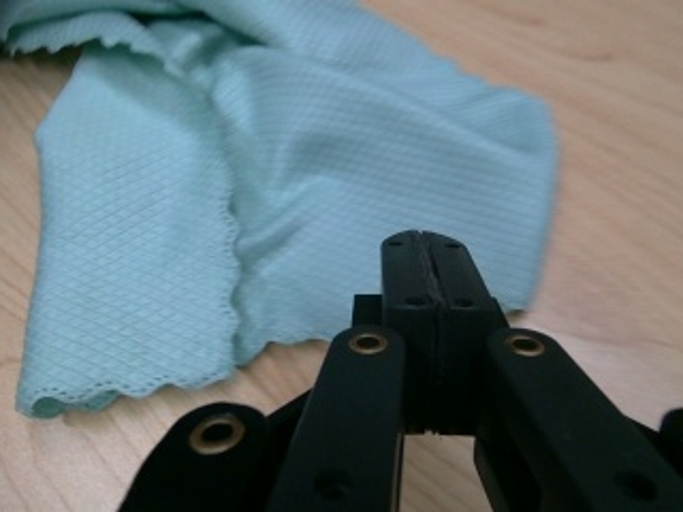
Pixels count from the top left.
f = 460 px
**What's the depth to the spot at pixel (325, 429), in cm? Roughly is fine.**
about 6 centimetres

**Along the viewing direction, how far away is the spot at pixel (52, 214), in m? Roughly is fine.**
about 0.15 metres

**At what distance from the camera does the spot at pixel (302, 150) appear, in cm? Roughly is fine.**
about 15 centimetres

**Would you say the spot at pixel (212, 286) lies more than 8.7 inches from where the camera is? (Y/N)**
N

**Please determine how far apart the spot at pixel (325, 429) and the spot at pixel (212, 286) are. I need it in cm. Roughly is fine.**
about 8 centimetres

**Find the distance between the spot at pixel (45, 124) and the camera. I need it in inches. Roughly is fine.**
about 7 inches

